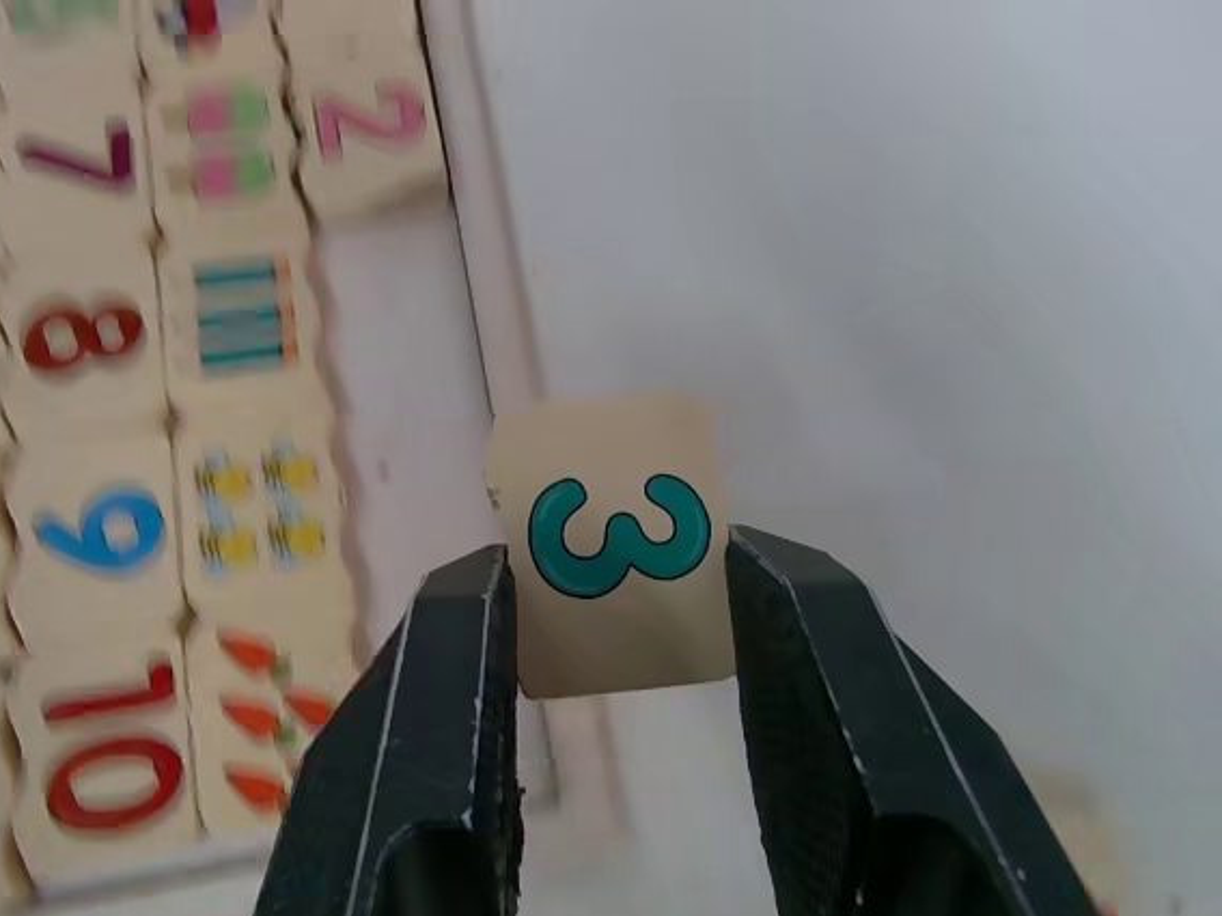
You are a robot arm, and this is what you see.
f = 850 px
(1) Grasp planning: width of the tile at (80,317)? Reply in plain English.
Solution: Maybe 2.6 cm.
